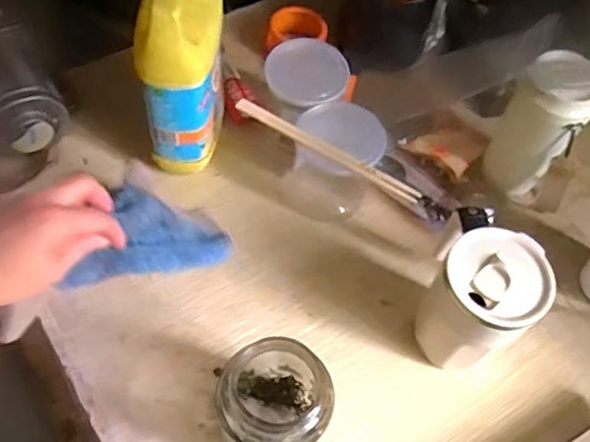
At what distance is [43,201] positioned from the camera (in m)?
0.457

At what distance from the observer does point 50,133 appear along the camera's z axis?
64.2 cm

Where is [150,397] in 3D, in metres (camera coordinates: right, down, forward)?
(-0.130, 0.159, 0.558)

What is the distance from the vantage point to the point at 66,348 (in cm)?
57.7

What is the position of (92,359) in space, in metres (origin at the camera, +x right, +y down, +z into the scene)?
(-0.186, 0.128, 0.572)

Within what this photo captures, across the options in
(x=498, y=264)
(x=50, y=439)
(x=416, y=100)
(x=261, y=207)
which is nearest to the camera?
(x=498, y=264)

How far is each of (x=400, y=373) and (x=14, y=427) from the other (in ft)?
3.093

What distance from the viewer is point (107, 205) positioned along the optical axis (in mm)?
504

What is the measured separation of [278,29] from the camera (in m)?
0.771

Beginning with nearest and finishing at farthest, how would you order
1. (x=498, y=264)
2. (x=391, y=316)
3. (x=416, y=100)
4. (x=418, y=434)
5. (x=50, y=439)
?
(x=498, y=264) → (x=418, y=434) → (x=391, y=316) → (x=416, y=100) → (x=50, y=439)

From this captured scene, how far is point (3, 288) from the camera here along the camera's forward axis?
44.5cm

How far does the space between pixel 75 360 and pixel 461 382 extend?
359 millimetres

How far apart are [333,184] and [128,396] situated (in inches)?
11.98

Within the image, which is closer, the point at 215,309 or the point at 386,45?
the point at 215,309

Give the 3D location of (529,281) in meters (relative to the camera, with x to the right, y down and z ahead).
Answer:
(0.185, 0.048, 0.485)

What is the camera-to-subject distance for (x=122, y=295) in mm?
602

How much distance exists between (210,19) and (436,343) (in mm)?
355

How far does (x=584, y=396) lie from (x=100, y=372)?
17.91 inches

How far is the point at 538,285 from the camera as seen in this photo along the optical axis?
0.485m

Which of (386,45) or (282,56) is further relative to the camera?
(386,45)

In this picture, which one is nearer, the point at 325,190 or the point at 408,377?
the point at 408,377

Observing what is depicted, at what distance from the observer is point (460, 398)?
1.886ft

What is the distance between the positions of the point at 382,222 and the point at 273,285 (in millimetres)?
139
